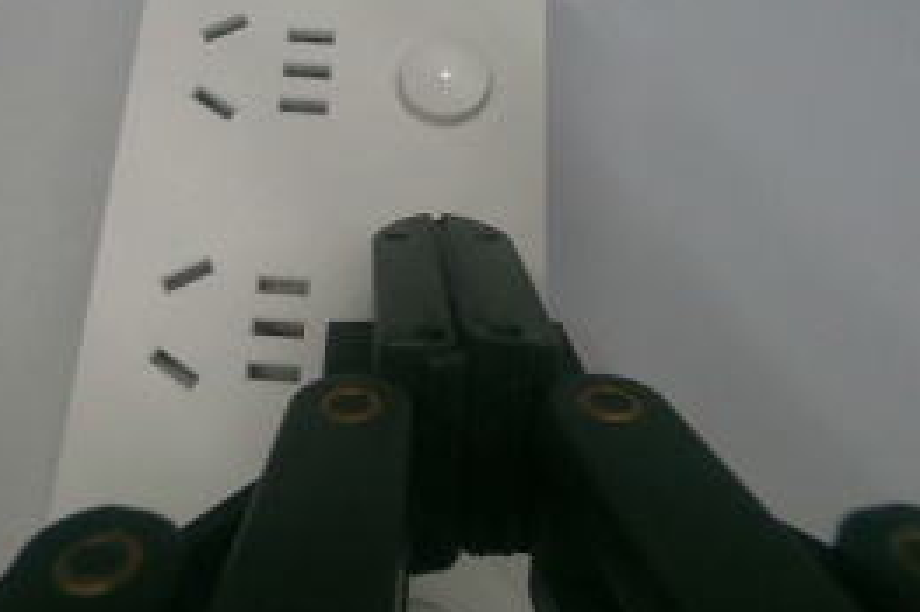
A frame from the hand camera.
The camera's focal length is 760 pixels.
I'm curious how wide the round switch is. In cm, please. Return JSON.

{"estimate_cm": 1.5}

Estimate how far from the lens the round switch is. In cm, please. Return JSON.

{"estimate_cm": 12.2}

